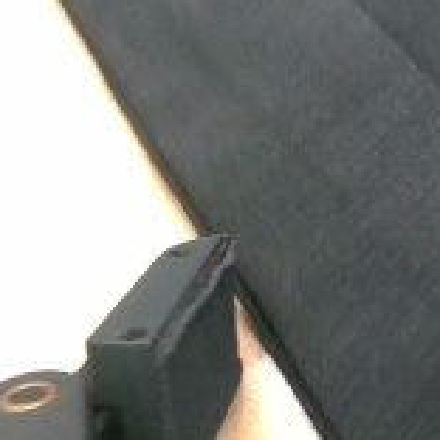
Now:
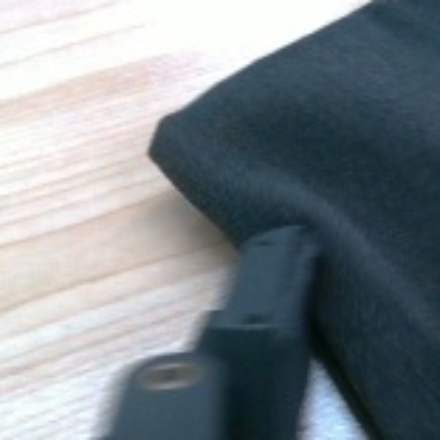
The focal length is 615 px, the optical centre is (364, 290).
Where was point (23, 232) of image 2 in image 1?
out of view
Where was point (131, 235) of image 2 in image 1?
out of view
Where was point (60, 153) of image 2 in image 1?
out of view
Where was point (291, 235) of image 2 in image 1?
on the gripper
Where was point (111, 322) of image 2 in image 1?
out of view
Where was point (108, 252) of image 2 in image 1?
out of view
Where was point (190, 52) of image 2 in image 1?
out of view
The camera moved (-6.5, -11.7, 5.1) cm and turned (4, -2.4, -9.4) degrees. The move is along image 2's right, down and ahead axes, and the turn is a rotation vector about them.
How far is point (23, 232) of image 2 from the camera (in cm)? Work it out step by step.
Same point in image 1: out of view, so can't triangulate
Depth ≈ 11.8 cm
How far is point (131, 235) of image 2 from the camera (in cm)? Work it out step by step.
Same point in image 1: out of view, so can't triangulate
Depth ≈ 11.9 cm
